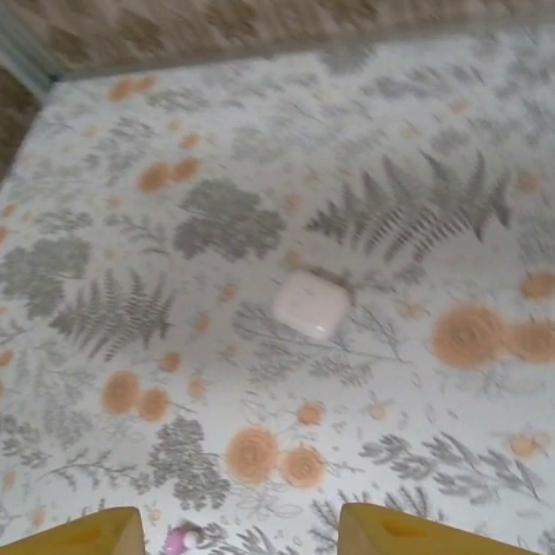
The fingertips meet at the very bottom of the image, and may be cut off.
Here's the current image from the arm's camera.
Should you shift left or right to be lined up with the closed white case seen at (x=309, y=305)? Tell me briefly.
Going by the photo, right.
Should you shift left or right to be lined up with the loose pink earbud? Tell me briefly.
Going by the photo, left.
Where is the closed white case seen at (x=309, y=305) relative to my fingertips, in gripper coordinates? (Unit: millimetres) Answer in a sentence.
You'd move 57 mm right, 86 mm down and 300 mm forward.
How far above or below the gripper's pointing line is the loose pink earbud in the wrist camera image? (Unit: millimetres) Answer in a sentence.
I'd say 238 mm down.
